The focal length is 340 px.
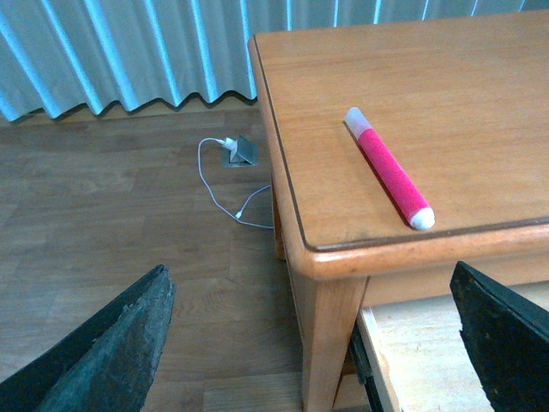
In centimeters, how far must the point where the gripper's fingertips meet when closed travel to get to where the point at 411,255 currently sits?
13.8

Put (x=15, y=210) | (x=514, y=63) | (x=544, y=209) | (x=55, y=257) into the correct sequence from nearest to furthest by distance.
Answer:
(x=544, y=209), (x=514, y=63), (x=55, y=257), (x=15, y=210)

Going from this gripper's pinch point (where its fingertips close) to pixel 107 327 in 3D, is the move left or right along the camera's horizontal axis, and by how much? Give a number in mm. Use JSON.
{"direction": "left", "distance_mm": 45}

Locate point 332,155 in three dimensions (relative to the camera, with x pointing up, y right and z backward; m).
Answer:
(0.046, 0.049, -0.285)

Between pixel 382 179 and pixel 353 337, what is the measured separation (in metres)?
0.158

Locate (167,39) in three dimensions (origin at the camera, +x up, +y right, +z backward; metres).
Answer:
(0.630, -0.391, -1.250)

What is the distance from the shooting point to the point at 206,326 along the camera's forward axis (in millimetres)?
737

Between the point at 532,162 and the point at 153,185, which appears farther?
the point at 153,185

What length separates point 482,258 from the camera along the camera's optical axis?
0.227m

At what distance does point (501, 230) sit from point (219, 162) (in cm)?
102.2

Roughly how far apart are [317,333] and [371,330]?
52 mm

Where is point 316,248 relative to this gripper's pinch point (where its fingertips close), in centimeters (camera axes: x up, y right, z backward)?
(-0.5, 1.6, -11.3)

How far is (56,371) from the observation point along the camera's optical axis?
61mm

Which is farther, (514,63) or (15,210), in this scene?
(15,210)

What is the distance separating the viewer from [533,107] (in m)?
0.335

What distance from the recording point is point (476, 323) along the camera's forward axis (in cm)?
8.8

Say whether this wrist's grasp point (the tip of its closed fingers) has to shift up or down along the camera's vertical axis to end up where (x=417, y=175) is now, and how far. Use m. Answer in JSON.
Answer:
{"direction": "up", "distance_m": 0.046}

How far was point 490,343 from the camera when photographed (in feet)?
0.274

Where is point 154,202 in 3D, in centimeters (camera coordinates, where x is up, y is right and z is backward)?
(2.5, -36.2, -103.7)

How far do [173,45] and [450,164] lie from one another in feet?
4.165

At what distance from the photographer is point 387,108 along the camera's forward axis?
0.344 m

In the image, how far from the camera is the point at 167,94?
55.23 inches

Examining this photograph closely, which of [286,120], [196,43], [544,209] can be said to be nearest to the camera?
[544,209]

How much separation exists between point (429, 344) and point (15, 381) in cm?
39.2

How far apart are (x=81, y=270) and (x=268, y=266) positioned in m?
0.476

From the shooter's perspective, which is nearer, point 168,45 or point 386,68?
point 386,68

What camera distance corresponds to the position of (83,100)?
4.608 feet
